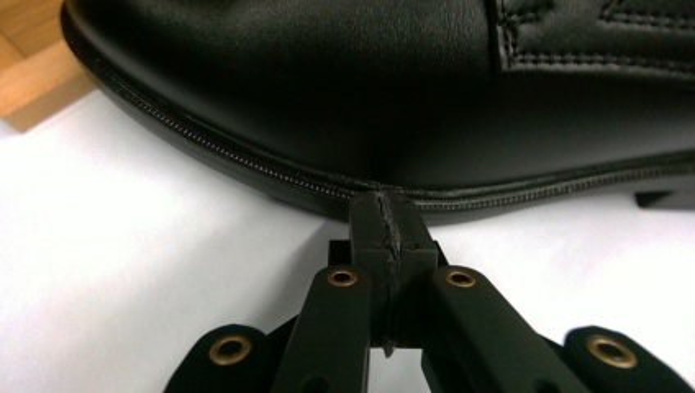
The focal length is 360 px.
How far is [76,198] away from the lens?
12.7 centimetres

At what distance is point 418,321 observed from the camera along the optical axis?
79 mm

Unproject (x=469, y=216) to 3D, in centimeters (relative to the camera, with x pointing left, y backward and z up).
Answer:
(-3.6, -10.5, -0.6)

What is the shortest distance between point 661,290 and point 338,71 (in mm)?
130

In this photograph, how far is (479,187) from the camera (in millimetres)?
98

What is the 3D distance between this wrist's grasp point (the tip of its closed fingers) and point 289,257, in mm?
33

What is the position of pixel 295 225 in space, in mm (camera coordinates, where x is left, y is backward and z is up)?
(16, -110, -9)

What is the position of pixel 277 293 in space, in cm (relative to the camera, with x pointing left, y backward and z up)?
(2.3, -11.6, -3.2)

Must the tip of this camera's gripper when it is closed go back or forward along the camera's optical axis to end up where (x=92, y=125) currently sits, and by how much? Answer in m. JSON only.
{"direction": "forward", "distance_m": 0.026}

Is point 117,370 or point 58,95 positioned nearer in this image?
point 117,370

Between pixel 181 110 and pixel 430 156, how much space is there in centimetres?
6.6

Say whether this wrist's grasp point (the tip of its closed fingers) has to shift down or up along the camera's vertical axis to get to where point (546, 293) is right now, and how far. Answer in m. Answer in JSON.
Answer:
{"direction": "down", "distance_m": 0.025}

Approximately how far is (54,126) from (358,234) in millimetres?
136

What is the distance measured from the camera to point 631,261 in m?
0.125

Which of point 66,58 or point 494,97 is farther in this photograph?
point 66,58

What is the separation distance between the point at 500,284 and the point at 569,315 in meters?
0.024

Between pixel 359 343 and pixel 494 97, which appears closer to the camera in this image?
pixel 359 343

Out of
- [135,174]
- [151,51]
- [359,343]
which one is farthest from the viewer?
[135,174]

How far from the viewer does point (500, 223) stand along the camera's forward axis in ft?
0.407

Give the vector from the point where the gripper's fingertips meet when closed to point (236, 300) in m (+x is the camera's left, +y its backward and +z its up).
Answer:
(0.045, -0.001, -0.026)

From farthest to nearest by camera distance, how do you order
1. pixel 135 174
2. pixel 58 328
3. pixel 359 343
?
pixel 135 174
pixel 58 328
pixel 359 343

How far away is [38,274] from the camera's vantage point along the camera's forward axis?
0.380 feet

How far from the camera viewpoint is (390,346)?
81 millimetres

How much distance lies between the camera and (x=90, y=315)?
111mm

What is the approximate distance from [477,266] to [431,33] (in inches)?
2.97

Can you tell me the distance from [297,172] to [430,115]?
0.041 metres

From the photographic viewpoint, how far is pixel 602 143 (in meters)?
0.092
